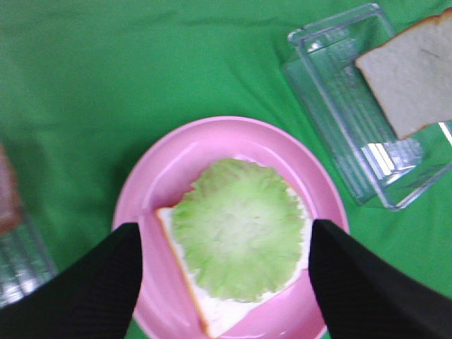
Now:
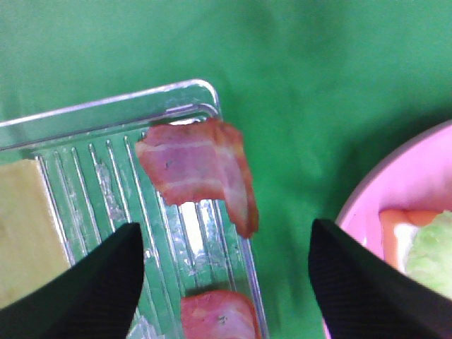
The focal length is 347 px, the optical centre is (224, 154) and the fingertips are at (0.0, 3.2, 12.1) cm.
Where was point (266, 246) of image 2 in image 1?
[67, 252]
